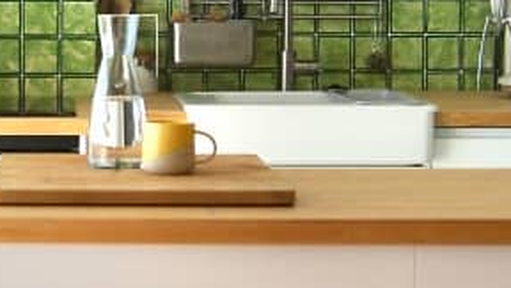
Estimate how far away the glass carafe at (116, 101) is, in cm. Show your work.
Opposite edges: (127, 14), (111, 168)
Physical span ≈ 25.8 cm
Span in the image = √((127 − 111)² + (168 − 14)²) = 155 px
Focal length ≈ 1630 px
Distance = focal length × physical span / span in the image = 1630 × 25.8 / 155 = 271.3 cm
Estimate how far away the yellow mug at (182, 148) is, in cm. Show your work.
Opposite edges: (140, 147), (216, 147)
Physical span ≈ 12.1 cm
Span in the image = 216 − 140 = 76 px
Distance = focal length × physical span / span in the image = 1630 × 12.1 / 76 = 259.5 cm
